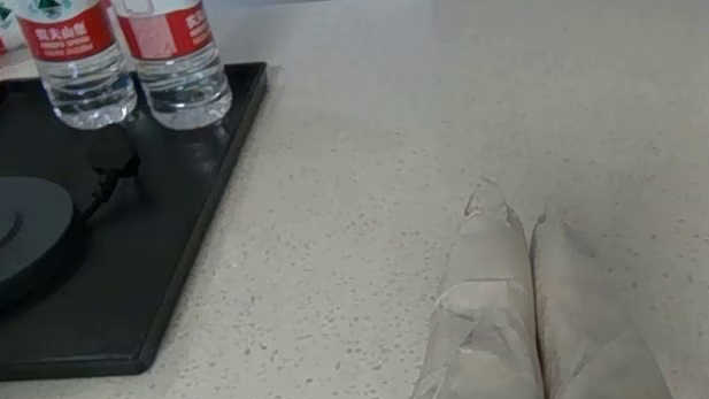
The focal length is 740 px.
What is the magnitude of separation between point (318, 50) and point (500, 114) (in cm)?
21.8

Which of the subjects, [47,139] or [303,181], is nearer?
[303,181]

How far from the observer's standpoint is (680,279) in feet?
1.308

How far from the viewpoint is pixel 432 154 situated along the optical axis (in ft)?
1.793

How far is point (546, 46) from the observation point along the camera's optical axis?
66.9 centimetres

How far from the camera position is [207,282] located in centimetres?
46.4

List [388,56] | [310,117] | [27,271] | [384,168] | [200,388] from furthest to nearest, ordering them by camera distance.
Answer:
1. [388,56]
2. [310,117]
3. [384,168]
4. [27,271]
5. [200,388]

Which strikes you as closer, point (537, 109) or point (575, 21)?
point (537, 109)

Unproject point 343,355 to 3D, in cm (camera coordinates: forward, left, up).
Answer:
(39.6, 0.5, -8.4)

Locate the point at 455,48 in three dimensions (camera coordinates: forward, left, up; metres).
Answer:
(0.689, -0.095, 0.136)

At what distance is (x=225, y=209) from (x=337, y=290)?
125 millimetres

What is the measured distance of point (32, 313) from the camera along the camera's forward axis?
1.511ft

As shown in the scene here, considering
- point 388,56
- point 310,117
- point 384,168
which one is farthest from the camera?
point 388,56

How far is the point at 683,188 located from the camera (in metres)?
0.469

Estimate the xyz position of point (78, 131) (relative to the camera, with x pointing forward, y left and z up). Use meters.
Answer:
(0.644, 0.218, 0.052)

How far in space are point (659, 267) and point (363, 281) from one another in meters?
0.174

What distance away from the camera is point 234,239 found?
1.627 feet

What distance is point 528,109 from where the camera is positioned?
58.1 centimetres

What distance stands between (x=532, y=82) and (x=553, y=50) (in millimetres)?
66

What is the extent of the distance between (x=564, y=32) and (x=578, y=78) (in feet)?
0.303

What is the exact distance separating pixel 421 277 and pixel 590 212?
12.1 centimetres

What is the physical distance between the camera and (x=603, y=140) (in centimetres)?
52.8

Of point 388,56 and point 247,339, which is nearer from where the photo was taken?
point 247,339
